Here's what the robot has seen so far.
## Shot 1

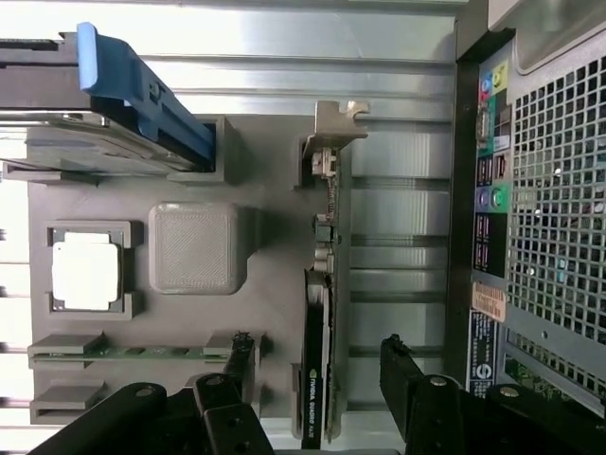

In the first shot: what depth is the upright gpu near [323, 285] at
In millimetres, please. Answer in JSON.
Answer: {"result_mm": 182}
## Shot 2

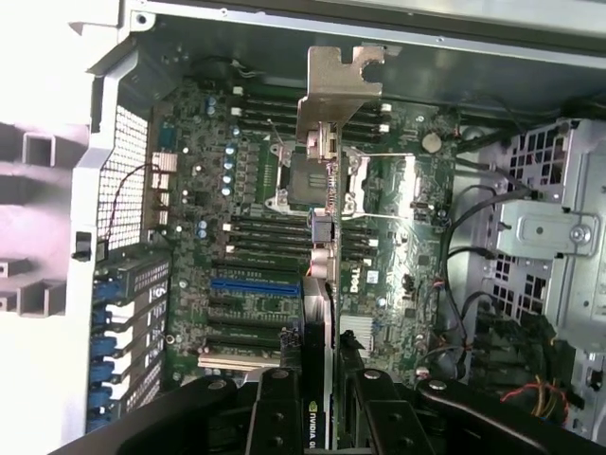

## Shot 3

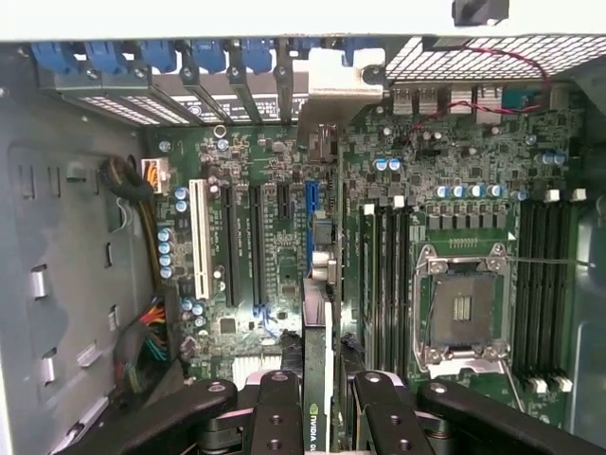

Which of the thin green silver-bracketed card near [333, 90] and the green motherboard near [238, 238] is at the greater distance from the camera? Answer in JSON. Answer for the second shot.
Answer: {"result": "green motherboard"}
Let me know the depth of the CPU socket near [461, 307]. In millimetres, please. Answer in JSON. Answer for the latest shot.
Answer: {"result_mm": 290}
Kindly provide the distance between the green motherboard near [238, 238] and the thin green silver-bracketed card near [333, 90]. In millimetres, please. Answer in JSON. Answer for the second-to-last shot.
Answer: {"result_mm": 279}
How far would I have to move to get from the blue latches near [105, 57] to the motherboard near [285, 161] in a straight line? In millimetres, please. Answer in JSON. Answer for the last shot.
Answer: {"result_mm": 144}
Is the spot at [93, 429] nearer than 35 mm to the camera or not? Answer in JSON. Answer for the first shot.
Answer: {"result": false}
